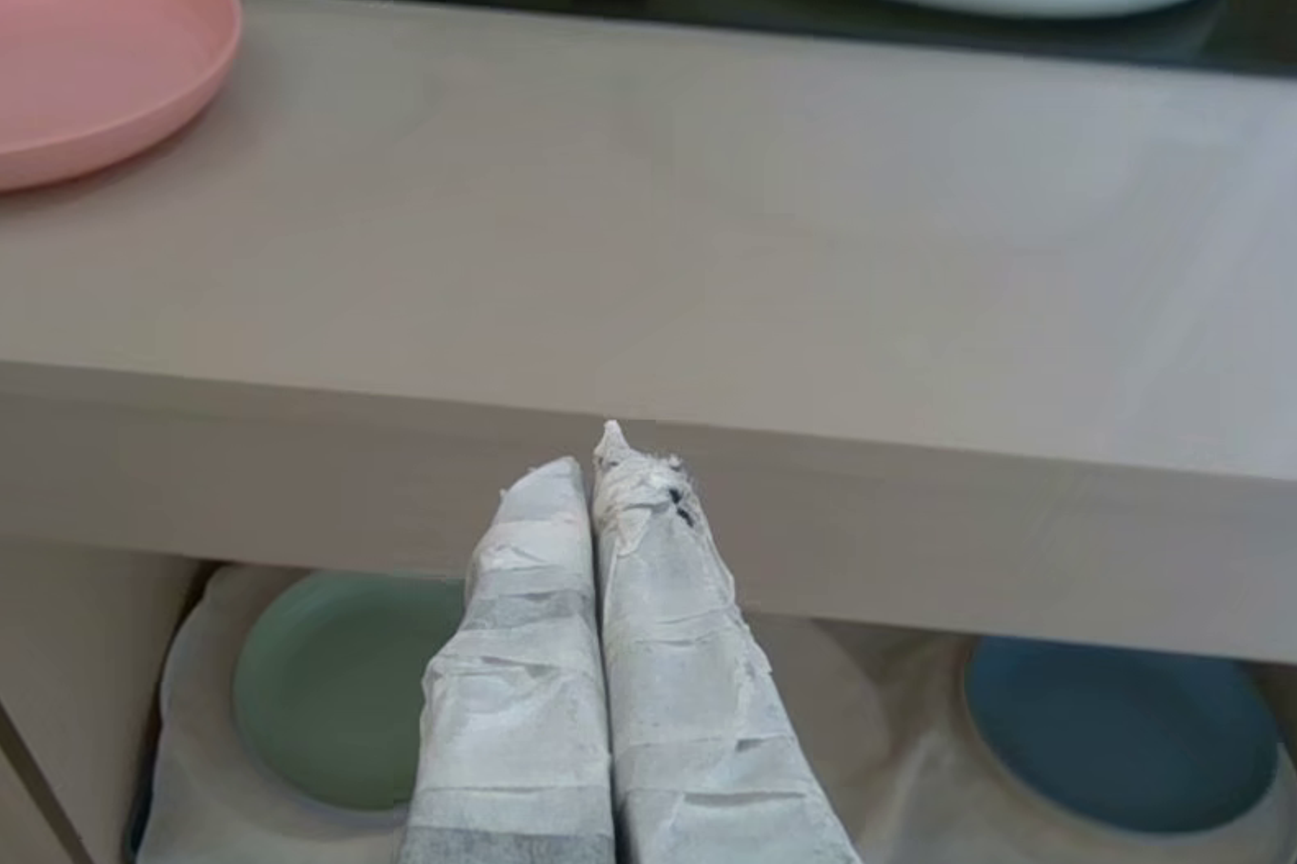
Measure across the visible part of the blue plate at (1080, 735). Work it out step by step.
Real span ≈ 19.9 cm
Edge pixels: (973, 725), (1277, 756)
Span in pixels = √((1277 − 973)² + (756 − 725)²) = 306 px
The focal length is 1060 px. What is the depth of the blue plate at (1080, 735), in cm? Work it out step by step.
Depth = focal length × real span / span in pixels = 1060 × 19.9 / 306 = 68.9 cm
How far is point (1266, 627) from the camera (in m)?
0.376
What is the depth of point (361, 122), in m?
0.414
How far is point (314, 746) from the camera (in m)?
0.704
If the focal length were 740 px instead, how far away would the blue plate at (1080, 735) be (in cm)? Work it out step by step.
Depth = focal length × real span / span in pixels = 740 × 19.9 / 306 = 48.1 cm
